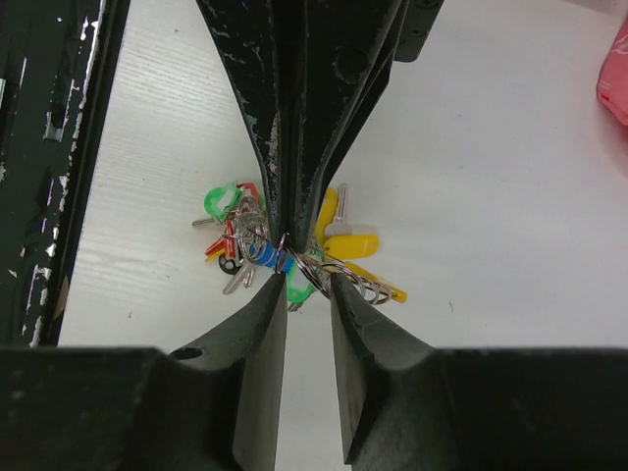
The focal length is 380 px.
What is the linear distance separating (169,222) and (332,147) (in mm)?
206

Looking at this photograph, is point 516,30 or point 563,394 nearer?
point 563,394

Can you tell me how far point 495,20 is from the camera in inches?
12.76

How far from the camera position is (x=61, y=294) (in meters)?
0.272

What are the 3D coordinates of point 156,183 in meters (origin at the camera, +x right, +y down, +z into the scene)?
(-0.115, -0.039, 0.279)

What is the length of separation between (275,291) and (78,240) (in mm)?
218

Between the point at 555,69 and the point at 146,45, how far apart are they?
13.57 inches

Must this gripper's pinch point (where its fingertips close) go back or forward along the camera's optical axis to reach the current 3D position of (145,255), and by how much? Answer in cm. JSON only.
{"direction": "forward", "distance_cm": 13.2}

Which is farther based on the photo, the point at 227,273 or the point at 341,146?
the point at 227,273

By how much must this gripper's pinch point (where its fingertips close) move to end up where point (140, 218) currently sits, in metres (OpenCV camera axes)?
(-0.125, -0.030, 0.129)

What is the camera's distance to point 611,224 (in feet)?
1.219

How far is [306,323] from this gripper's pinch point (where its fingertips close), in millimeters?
172

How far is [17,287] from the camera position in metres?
0.263

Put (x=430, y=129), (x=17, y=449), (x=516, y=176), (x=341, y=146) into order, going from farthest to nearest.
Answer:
1. (x=516, y=176)
2. (x=430, y=129)
3. (x=341, y=146)
4. (x=17, y=449)

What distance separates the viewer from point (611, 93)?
338mm

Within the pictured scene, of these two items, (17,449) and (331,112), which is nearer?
(17,449)

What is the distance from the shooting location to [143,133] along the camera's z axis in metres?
0.274

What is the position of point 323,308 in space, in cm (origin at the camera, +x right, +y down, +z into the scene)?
(0.8, 5.9, 31.5)

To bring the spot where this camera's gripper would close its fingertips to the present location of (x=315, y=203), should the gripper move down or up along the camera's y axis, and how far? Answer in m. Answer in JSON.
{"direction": "up", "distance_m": 0.028}

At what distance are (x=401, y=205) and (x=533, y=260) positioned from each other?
0.473 feet

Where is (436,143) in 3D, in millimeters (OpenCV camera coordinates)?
(103, -79, 323)

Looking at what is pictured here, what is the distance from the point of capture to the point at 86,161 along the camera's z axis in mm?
267

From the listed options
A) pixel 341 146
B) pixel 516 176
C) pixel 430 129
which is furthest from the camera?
pixel 516 176

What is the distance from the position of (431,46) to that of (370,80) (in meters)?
0.232

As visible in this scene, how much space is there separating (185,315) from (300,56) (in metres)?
0.243

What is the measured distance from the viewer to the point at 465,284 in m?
0.342

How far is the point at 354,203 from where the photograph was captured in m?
0.312
